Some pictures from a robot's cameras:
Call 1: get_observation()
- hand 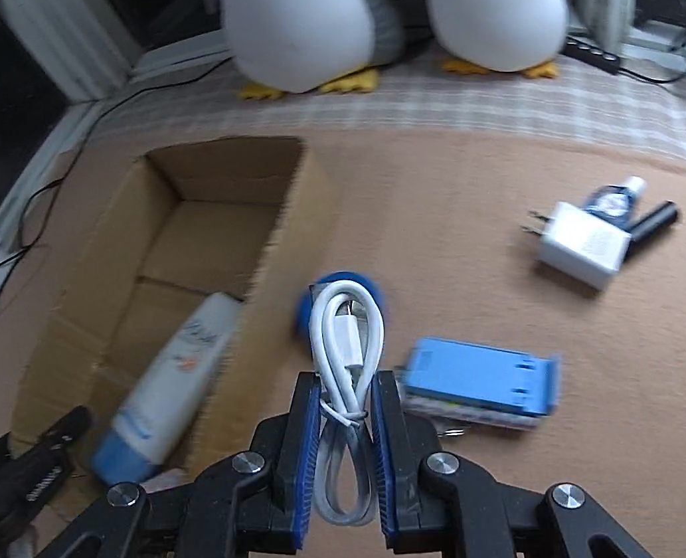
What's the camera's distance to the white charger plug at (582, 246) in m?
From the lens, the white charger plug at (582, 246) is about 0.200 m away.
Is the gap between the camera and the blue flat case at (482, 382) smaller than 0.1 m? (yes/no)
no
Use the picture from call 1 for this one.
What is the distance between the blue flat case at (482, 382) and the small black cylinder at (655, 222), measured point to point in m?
The distance from the blue flat case at (482, 382) to the small black cylinder at (655, 222) is 0.151 m.
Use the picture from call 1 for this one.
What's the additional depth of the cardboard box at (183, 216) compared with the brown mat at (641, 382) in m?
The difference in camera distance, the cardboard box at (183, 216) minus the brown mat at (641, 382), is 0.154 m.
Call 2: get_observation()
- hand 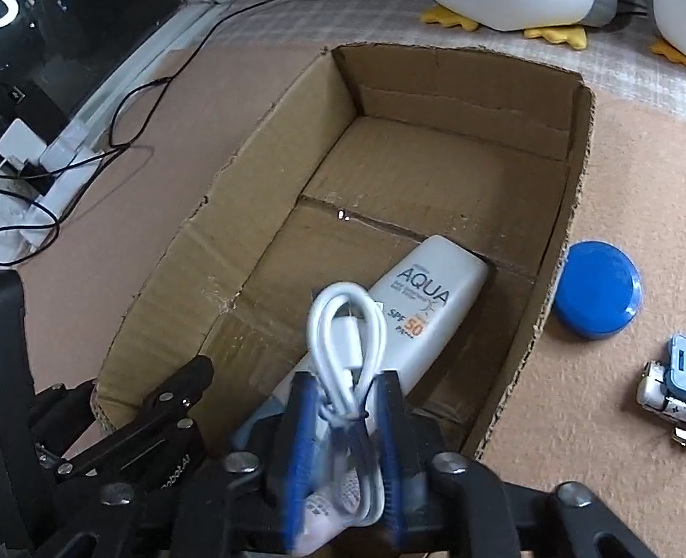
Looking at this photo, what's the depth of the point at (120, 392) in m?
The camera depth at the point at (120, 392) is 0.189 m.
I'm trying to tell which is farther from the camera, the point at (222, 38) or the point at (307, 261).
Of the point at (222, 38) and the point at (307, 261), the more distant from the viewpoint is the point at (222, 38).
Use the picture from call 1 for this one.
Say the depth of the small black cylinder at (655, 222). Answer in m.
The camera depth at the small black cylinder at (655, 222) is 0.199 m.
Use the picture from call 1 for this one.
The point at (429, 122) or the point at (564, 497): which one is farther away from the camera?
From the camera's viewpoint, the farther of the point at (429, 122) and the point at (564, 497) is the point at (429, 122).
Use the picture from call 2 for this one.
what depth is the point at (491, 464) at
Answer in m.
The point at (491, 464) has a depth from the camera of 0.166 m.
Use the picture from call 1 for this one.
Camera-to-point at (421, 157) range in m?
The distance between the lens and the point at (421, 157) is 0.293 m.
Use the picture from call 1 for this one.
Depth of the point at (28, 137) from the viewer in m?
The distance between the lens and the point at (28, 137) is 0.498 m.
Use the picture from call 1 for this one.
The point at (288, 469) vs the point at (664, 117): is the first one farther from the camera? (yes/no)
no
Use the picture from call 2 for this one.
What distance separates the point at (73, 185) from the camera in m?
In camera coordinates, the point at (73, 185) has a depth of 0.373 m.
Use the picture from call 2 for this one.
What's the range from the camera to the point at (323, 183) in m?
The range from the camera to the point at (323, 183) is 0.259 m.
